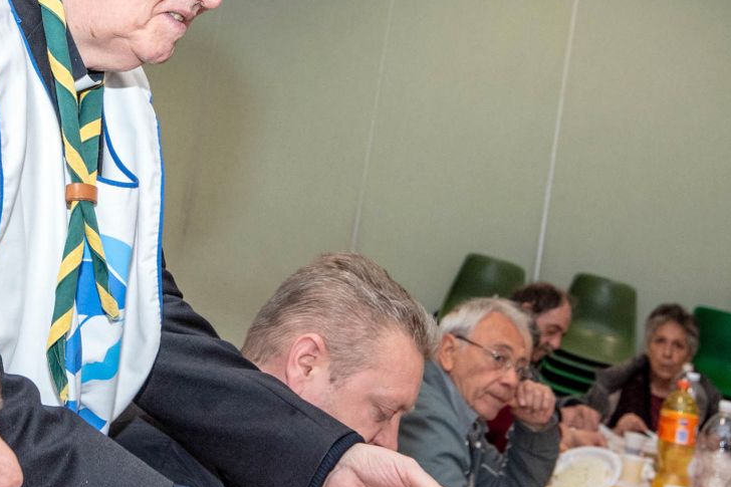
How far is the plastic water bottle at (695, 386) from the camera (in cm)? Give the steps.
Endpoints: (683, 366), (706, 415)
Physical span ~ 23.2 cm
Apparent span = sqrt((706 - 683)**2 + (415 - 366)**2) = 54 px
Focal length ~ 1090 px
Depth = focal length * physical span / apparent span = 1090 * 23.2 / 54 = 468.3 cm
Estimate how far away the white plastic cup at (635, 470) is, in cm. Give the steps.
Endpoints: (635, 454), (629, 486)
Physical span ~ 10.5 cm
Apparent span = sqrt((635 - 629)**2 + (486 - 454)**2) = 33 px
Depth = focal length * physical span / apparent span = 1090 * 10.5 / 33 = 346.8 cm
